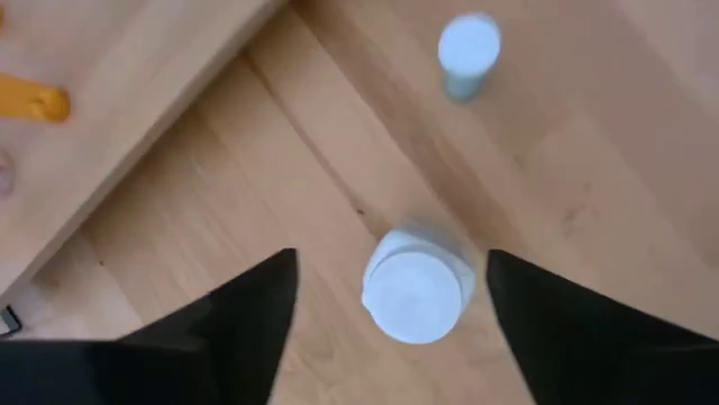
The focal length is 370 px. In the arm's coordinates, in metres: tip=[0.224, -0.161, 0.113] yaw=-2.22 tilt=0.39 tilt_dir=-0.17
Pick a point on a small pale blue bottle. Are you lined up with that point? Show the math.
Small pale blue bottle: at (469, 51)
Where the gripper would land: (406, 250)
Error right in the image ≈ 0.027 m
Error up in the image ≈ 0.087 m
Image right, in the arm's axes = (cos(yaw), sin(yaw)) = (cos(-2.22), sin(-2.22)) = (-0.605, -0.797)
Image up, in the arm's axes = (-sin(yaw), cos(yaw)) = (0.797, -0.605)
Move = error right × image right + error up × image up = 0.027 × (-0.605, -0.797) + 0.087 × (0.797, -0.605) = (0.053, -0.074) m
New position = tip + move = (0.224, -0.161) + (0.053, -0.074) = (0.277, -0.235) m
Distance to move = √(0.053² + (-0.074)²) = 0.091 m
Lined up (within 0.02 m)? 0.091 ≥ 0.02, so no
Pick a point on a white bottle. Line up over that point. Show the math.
White bottle: at (415, 295)
Where the gripper would land: (406, 250)
Error right in the image ≈ 0.004 m
Error up in the image ≈ -0.018 m
Image right, in the arm's axes = (cos(yaw), sin(yaw)) = (cos(-2.22), sin(-2.22)) = (-0.605, -0.797)
Image up, in the arm's axes = (-sin(yaw), cos(yaw)) = (0.797, -0.605)
Move = error right × image right + error up × image up = 0.004 × (-0.605, -0.797) + (-0.018) × (0.797, -0.605) = (-0.017, 0.008) m
New position = tip + move = (0.224, -0.161) + (-0.017, 0.008) = (0.207, -0.153) m
Distance to move = √((-0.017)² + 0.008²) = 0.019 m
Lined up already (within 0.02 m)? 0.019 < 0.02, so yes
